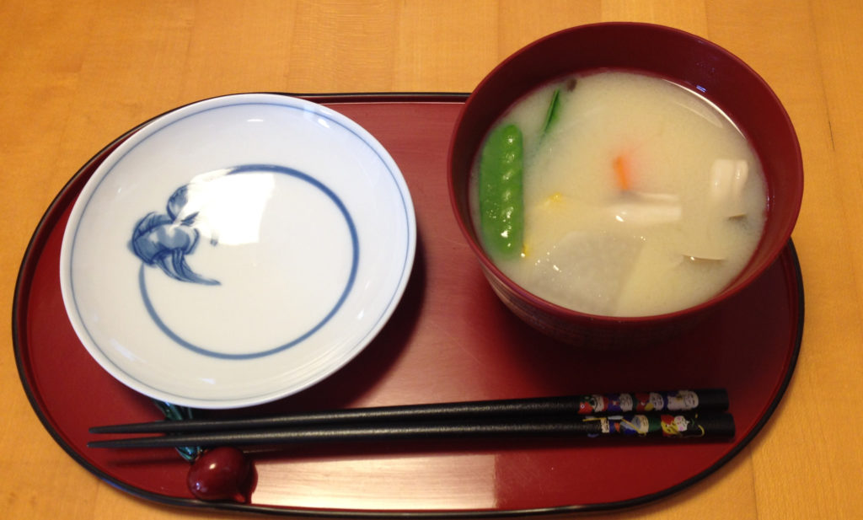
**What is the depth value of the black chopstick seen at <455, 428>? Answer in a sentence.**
I'd estimate 329 millimetres.

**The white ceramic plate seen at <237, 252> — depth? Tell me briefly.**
Approximately 374 millimetres.

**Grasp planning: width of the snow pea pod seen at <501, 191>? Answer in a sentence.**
I'd estimate 15 millimetres.

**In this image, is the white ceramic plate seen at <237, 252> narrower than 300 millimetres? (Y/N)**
Y

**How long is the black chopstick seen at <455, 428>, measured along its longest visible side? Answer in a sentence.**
It measures roughly 215 millimetres.

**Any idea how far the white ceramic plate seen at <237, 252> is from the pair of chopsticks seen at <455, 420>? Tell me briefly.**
Close to 109 millimetres.

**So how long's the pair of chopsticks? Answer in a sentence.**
It comes to about 216 millimetres.

